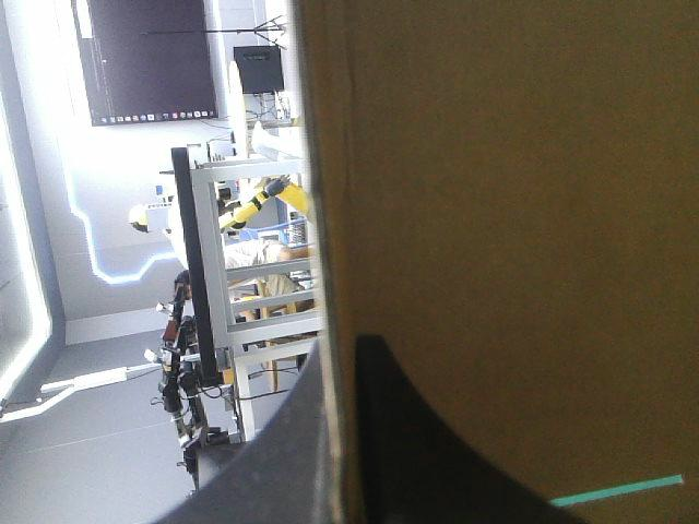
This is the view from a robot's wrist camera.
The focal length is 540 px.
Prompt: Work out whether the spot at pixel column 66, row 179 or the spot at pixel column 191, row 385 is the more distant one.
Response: the spot at pixel column 66, row 179

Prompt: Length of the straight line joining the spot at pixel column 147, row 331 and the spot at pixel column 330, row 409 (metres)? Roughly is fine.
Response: 5.8 m

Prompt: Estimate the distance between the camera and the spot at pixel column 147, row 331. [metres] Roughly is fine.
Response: 5.4 m

